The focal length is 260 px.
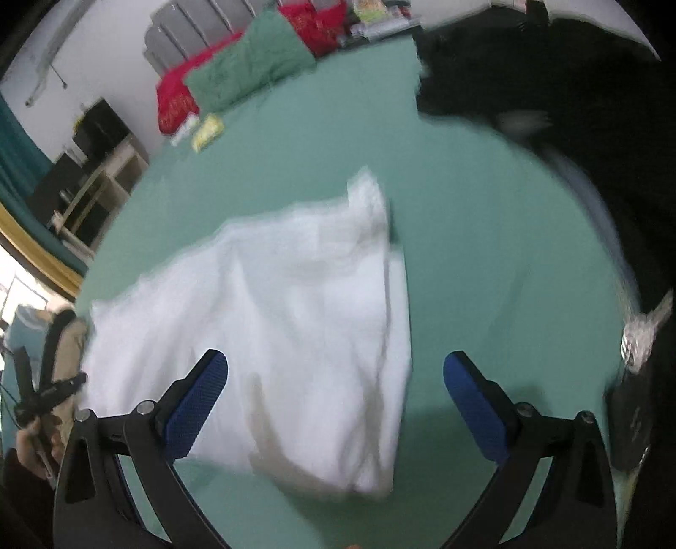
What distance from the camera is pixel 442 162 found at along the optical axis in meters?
0.19

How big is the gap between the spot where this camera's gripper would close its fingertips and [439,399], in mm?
56

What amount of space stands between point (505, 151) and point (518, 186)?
1.90 inches

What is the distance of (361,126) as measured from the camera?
27.4 centimetres

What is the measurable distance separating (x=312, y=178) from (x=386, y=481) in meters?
0.26

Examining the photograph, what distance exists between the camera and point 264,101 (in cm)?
58.1

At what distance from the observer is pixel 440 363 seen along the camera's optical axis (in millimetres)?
119

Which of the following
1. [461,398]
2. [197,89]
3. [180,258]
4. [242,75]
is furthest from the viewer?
[197,89]

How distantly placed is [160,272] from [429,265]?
31.8 centimetres

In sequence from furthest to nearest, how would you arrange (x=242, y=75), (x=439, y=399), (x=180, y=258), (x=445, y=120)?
(x=242, y=75)
(x=180, y=258)
(x=445, y=120)
(x=439, y=399)

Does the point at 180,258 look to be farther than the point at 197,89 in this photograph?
No

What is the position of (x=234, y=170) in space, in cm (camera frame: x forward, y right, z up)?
(35.3, -16.0, 16.8)

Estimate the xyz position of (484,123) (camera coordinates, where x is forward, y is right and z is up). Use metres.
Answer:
(0.199, 0.149, 0.159)

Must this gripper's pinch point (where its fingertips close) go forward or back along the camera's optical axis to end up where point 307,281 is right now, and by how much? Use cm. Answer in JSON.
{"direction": "forward", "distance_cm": 4.4}

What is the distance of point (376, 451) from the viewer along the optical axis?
4.23 inches

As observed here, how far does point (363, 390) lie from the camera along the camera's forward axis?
0.12 meters

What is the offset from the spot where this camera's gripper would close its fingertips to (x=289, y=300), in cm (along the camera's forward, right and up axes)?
(4.2, -3.3, 2.3)

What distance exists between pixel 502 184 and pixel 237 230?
0.24m

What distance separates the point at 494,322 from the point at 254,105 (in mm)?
781

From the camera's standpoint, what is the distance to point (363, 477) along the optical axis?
0.10 m

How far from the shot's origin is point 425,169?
19.4cm

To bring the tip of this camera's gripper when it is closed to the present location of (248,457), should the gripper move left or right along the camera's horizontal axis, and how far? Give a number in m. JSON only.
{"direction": "left", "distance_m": 0.056}

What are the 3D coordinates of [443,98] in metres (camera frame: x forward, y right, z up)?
(0.245, 0.130, 0.224)

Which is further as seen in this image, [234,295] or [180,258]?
[180,258]

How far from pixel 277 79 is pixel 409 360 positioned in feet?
3.31

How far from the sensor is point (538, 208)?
0.14 m

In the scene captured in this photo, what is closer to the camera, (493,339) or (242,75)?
(493,339)
